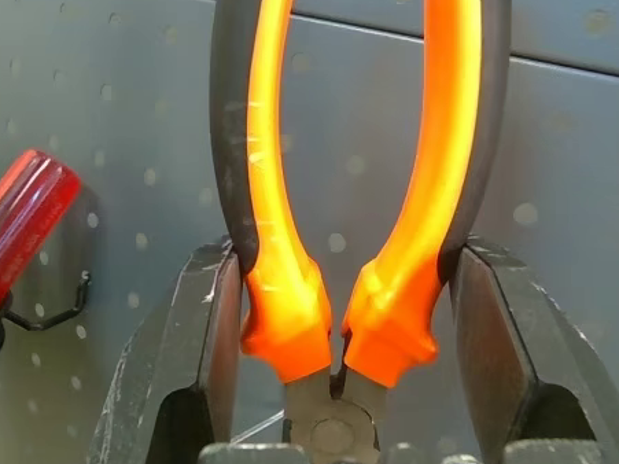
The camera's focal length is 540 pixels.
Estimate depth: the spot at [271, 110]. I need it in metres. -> 0.115 m
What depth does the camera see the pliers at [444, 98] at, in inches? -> 4.5 in
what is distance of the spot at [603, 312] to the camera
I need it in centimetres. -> 13.8 cm
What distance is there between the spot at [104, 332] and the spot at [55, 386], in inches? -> 1.7 in
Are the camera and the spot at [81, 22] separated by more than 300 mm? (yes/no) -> no
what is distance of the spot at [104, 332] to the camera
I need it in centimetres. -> 21.9 cm
